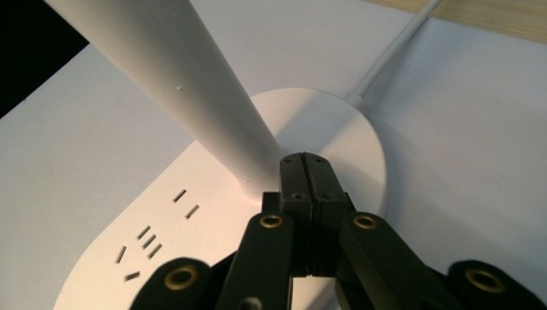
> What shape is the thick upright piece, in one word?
Cylindrical
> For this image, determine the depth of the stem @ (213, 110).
Roughly 7.6 cm.
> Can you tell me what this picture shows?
A black gripper is in front of a white object with a thick post rising from a smooth base, with small dark slots in the base and a cable trailing behind it.
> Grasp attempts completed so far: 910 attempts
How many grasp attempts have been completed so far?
So far, 910 grasp attempts have been completed.
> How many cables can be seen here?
Just one
